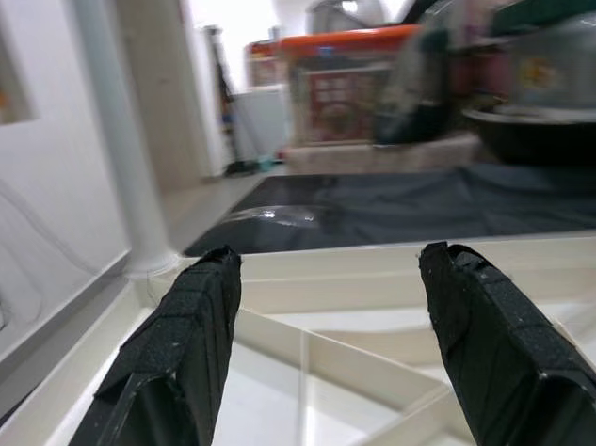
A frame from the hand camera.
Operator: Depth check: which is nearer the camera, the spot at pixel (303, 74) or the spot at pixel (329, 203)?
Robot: The spot at pixel (329, 203)
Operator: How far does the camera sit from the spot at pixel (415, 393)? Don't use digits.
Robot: Nine inches
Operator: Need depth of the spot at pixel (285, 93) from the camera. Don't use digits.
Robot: Forty-three inches
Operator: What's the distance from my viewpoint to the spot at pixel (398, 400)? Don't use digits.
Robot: Nine inches
